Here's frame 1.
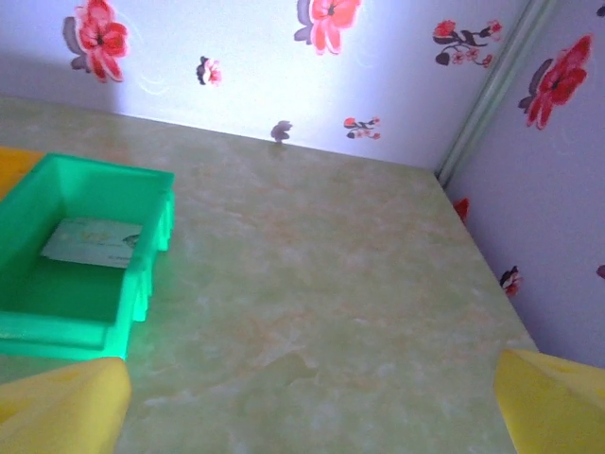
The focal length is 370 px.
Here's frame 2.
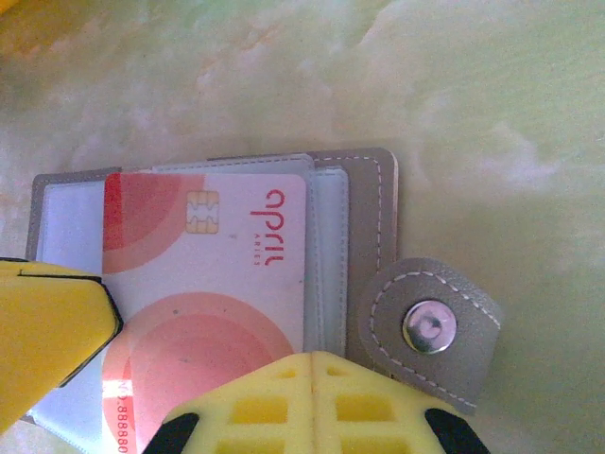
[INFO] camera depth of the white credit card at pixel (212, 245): 96 mm
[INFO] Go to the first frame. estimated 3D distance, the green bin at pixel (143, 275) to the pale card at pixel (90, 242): 117 mm
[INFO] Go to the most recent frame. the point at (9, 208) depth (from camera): 179 mm
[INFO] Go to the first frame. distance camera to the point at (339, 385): 324 mm
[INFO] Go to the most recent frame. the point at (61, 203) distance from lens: 140 mm
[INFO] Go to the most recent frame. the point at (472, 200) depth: 85 mm
